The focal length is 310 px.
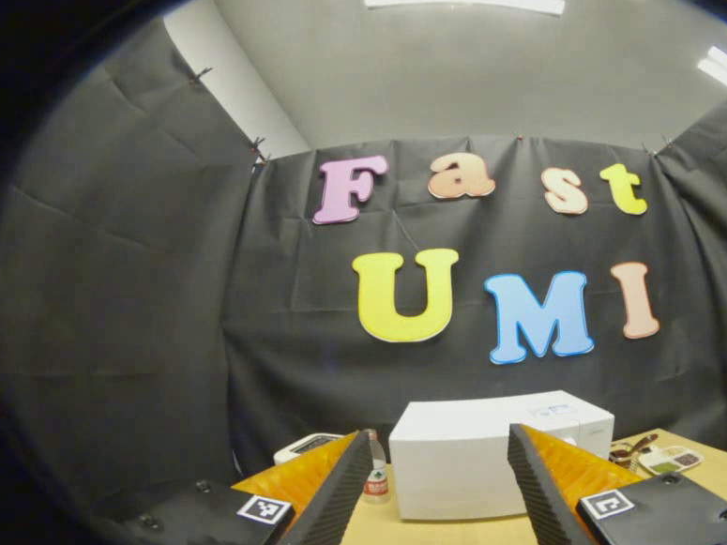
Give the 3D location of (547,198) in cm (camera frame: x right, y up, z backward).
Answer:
(68.6, 34.6, -96.7)

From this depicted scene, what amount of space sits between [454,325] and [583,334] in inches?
17.33

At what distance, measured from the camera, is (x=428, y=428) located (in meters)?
0.489

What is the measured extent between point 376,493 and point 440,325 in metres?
0.586

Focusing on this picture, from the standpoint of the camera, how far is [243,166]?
1.231m

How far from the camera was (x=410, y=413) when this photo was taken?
619 millimetres

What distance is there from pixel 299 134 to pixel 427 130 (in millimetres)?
1219

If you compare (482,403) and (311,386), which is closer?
(482,403)

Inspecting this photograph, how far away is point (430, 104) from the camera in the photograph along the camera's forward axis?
2.154 metres

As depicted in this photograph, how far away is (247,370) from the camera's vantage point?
94.8 centimetres

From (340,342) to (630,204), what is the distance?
1.325 meters

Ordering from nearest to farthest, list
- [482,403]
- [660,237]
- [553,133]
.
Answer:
[482,403], [660,237], [553,133]

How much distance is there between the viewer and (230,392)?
0.937m

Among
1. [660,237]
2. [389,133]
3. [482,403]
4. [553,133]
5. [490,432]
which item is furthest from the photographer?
[389,133]

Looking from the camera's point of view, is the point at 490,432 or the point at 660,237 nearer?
the point at 490,432

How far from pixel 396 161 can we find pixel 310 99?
1.724m

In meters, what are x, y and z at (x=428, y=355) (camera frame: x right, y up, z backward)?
(0.190, -0.284, -0.860)

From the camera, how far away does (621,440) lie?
546 millimetres

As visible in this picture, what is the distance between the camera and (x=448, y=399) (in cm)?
80.0

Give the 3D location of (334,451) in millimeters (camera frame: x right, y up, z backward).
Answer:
(-18, -86, -108)

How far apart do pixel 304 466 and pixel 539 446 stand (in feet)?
0.307

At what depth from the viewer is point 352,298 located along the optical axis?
97.5cm

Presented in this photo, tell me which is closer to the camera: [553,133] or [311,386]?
[311,386]
